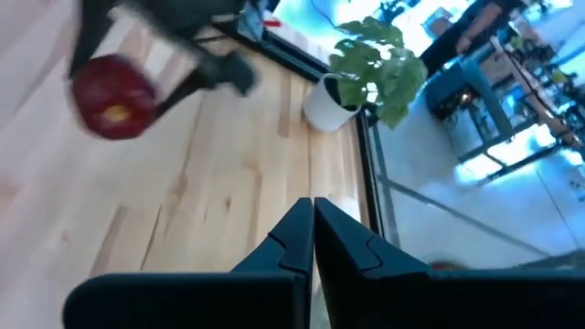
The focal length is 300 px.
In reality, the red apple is 69 millimetres wide.
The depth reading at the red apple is 237 millimetres.
